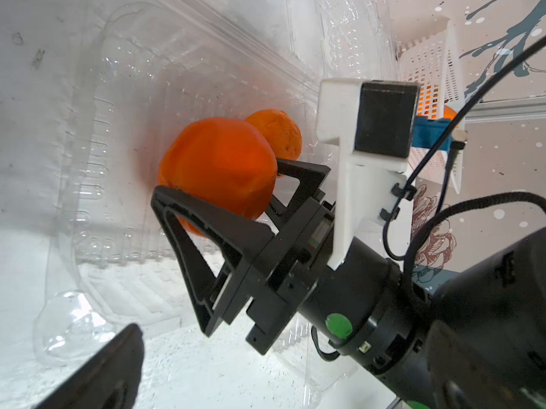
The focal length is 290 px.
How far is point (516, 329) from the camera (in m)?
0.10
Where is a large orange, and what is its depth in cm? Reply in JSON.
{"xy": [218, 163], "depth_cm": 16.3}
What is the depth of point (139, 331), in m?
0.09
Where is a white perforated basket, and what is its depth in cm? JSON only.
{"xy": [429, 58], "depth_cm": 59.1}
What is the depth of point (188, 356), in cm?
22.5
